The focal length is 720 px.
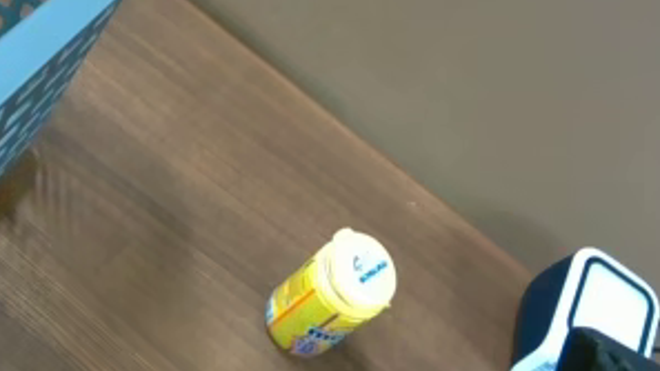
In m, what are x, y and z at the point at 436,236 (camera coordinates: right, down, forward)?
(0.096, 0.047, 0.721)

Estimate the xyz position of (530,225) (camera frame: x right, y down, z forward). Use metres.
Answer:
(0.190, 0.037, 0.759)

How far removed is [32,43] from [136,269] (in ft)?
1.03

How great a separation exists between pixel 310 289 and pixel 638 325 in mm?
317

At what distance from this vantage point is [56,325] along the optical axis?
1.494ft

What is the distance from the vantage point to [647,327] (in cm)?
67.2

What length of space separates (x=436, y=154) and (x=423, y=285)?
0.14m

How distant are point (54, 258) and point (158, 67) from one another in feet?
0.76

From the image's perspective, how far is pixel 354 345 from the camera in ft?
1.93

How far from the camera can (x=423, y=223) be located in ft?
2.36

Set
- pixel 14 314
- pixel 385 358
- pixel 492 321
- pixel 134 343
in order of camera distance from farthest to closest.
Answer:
pixel 492 321, pixel 385 358, pixel 134 343, pixel 14 314

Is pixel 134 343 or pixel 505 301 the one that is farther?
pixel 505 301

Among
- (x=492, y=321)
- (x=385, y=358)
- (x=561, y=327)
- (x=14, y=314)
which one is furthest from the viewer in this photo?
(x=492, y=321)

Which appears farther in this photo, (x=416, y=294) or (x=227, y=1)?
(x=227, y=1)

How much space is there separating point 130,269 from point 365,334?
7.89 inches

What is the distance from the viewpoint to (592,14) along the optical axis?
0.62 meters

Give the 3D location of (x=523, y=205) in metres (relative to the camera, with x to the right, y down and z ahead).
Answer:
(0.182, 0.017, 0.748)

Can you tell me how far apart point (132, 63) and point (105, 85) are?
0.04 metres

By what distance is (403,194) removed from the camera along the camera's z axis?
0.73 meters

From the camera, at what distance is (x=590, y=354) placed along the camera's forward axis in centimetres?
9.7

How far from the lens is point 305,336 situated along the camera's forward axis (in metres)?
0.52

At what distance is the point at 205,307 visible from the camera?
0.53 m

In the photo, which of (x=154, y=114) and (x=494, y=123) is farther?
(x=494, y=123)
